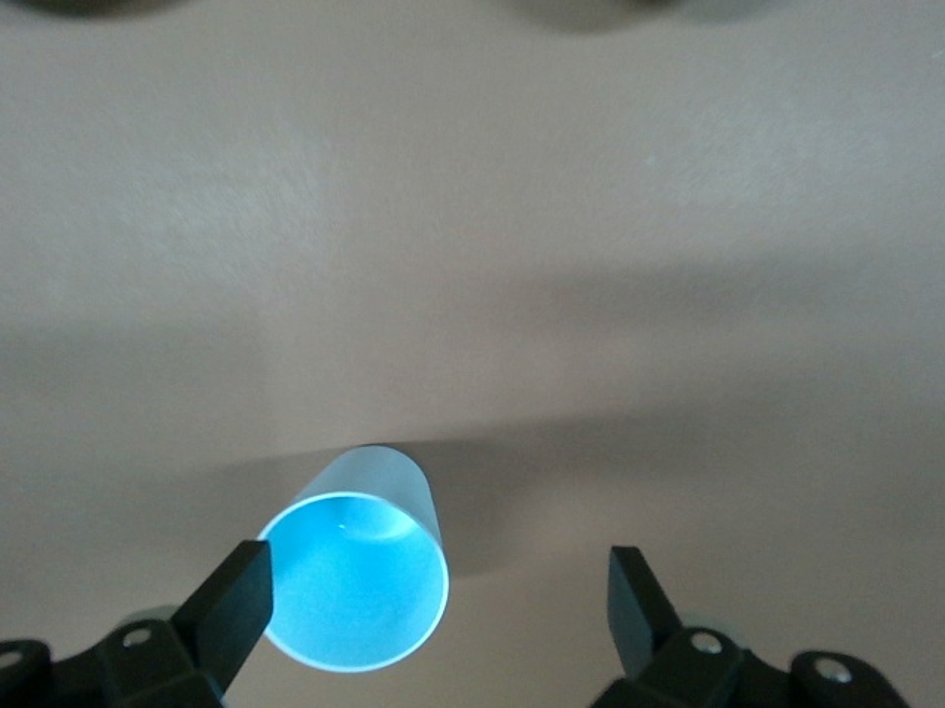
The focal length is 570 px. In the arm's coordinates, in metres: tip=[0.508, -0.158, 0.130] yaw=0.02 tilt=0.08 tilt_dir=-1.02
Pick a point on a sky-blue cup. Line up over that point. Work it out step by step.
Sky-blue cup: at (359, 561)
Going straight down, the gripper lands at: (446, 441)
Offset right in the image ≈ -0.044 m
Offset up in the image ≈ -0.055 m
Image right, in the arm's axes = (cos(yaw), sin(yaw)) = (cos(0.02), sin(0.02)) = (1.000, 0.020)
Image up, in the arm's axes = (-sin(yaw), cos(yaw)) = (-0.020, 1.000)
Move = offset right × image right + offset up × image up = -0.044 × (1.000, 0.020) + (-0.055) × (-0.020, 1.000) = (-0.043, -0.056) m
Target = tip + move = (0.508, -0.158) + (-0.043, -0.056) = (0.465, -0.214) m
Distance to move = √((-0.043)² + (-0.056)²) = 0.071 m
Already lined up (within 0.02 m)? 0.071 ≥ 0.02, so no
